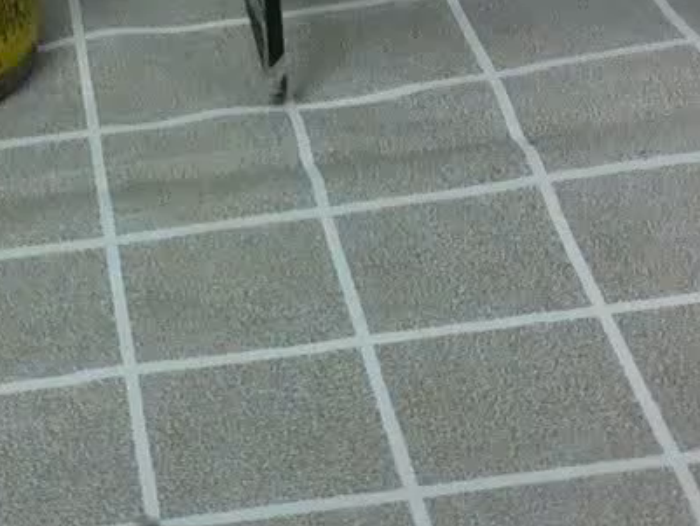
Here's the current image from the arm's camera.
depth to point (182, 149) (mm): 370
farther object (point (114, 353) | point (493, 137)): point (493, 137)
depth of point (48, 235) (mm): 347
z offset point (660, 69) from point (662, 359) (mm): 71
range to point (418, 224) (mm): 351
